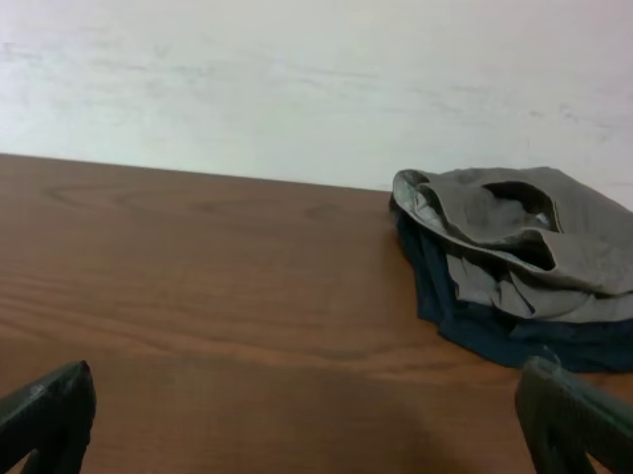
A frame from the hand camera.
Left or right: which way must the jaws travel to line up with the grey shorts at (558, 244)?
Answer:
right
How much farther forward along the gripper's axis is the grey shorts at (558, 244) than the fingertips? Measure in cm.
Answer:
21.4
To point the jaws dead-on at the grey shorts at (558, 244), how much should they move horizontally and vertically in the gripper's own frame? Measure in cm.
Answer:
18.8 to the right / 6.5 down
